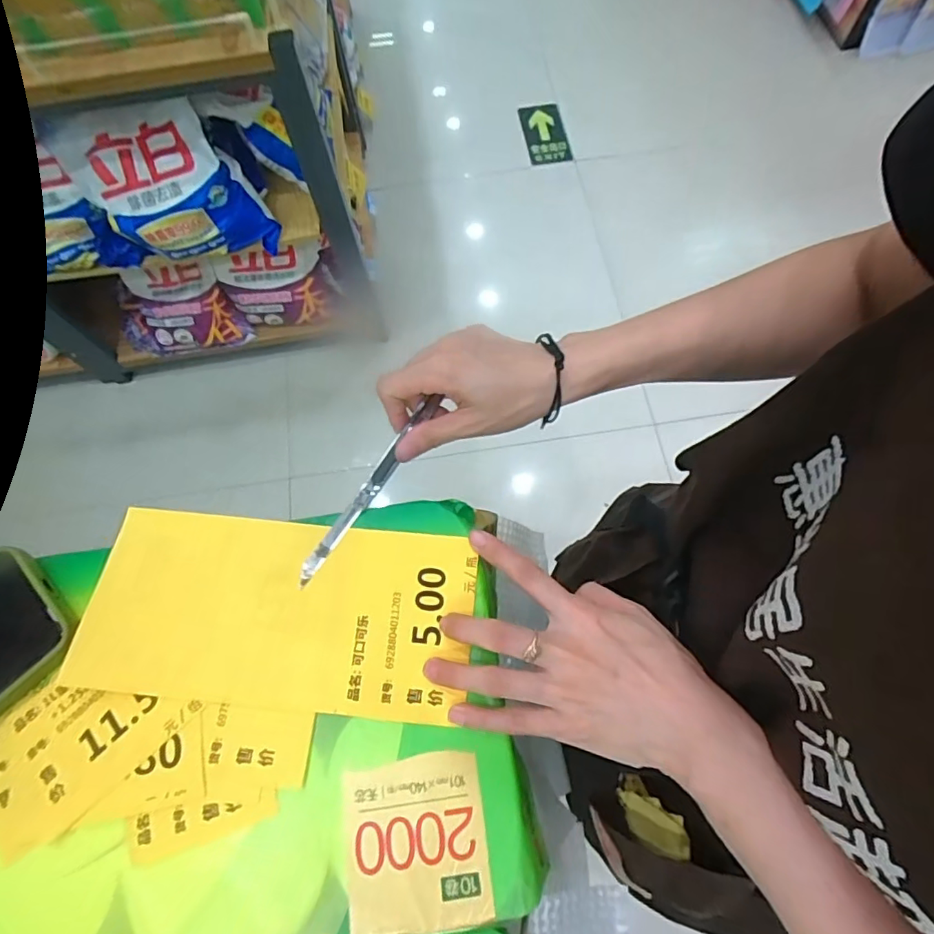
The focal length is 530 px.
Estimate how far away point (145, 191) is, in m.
0.963
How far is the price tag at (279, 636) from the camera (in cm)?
31.0
